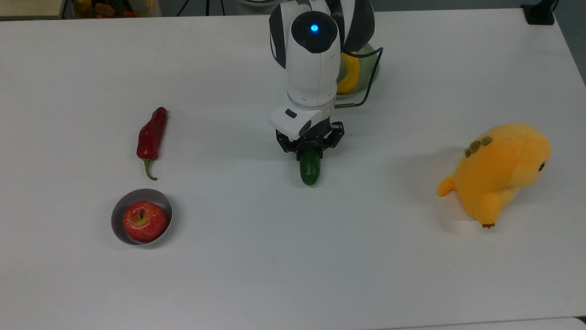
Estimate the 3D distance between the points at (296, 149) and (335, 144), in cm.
8.1
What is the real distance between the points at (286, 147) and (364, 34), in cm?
27.9
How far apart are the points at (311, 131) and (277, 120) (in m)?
0.087
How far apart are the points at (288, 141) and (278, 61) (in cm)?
21.5
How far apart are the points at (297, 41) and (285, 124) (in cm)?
15.2
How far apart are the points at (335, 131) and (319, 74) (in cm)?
22.2
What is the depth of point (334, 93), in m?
0.694
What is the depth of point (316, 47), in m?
0.592
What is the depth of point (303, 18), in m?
0.606
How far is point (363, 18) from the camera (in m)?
0.675
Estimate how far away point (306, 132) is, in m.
0.767
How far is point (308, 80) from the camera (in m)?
0.633
